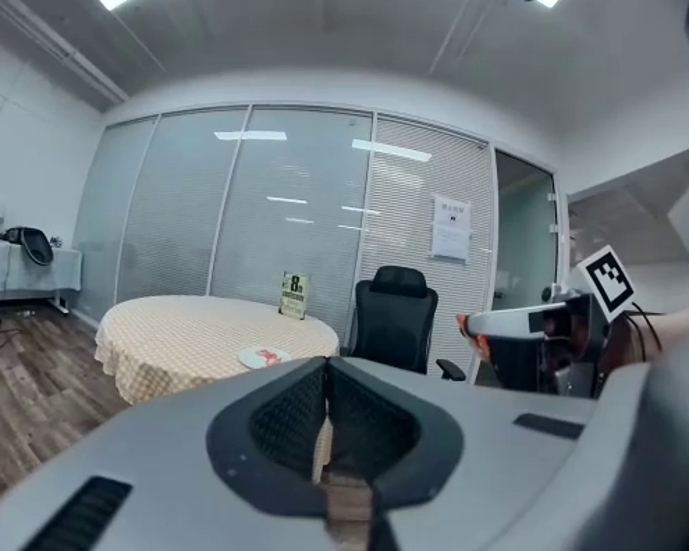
If I'm looking through this camera, how far away is the spot at x=457, y=358? Use m. 1.57 m
What's the straight distance from the spot at x=457, y=358 over to the spot at x=350, y=214? Use m. 1.41 m
In three-dimensional space, how far apart are the spot at x=209, y=173 and the spot at x=376, y=127? Use m. 1.46 m
What's the spatial distance between the spot at x=245, y=130 and the spot at x=137, y=285? Use m. 1.72 m
Depth reading at the spot at x=178, y=185? Use m. 1.39 m
Could you estimate how far the spot at x=350, y=214 is from the camera? Use m. 1.50 m
